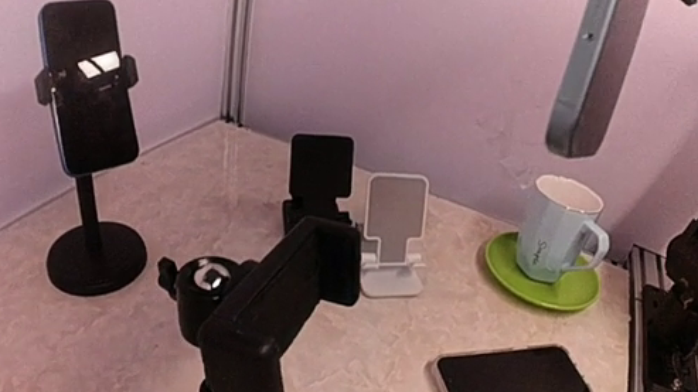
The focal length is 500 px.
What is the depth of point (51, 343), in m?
0.376
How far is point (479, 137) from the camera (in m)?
0.742
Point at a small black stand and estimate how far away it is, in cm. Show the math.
Pixel: (319, 157)
Endpoints: (289, 183), (350, 186)
Span in pixels = √((350 - 289)² + (186 - 183)²) = 61 px
True span ≈ 6.7 cm
Depth = focal length · true span / span in pixels = 500 · 6.7 / 61 = 54.9 cm
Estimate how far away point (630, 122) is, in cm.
63.9
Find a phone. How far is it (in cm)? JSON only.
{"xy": [79, 31], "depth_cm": 32.5}
